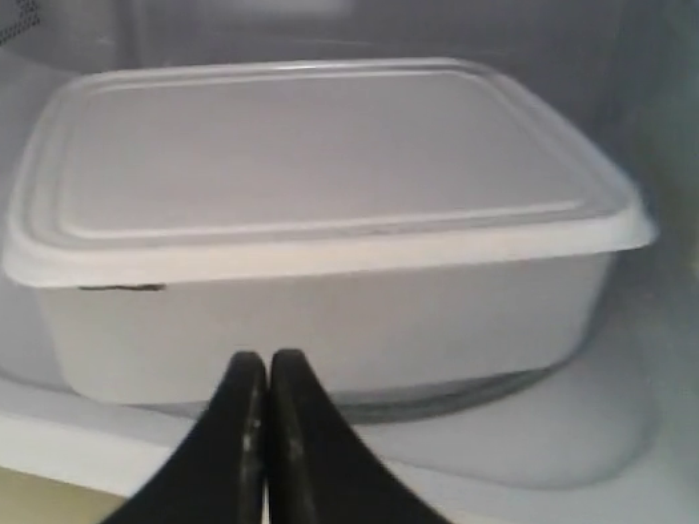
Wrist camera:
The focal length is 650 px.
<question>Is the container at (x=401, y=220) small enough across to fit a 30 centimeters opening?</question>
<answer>yes</answer>
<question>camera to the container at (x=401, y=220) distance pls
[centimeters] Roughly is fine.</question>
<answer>20 centimeters</answer>
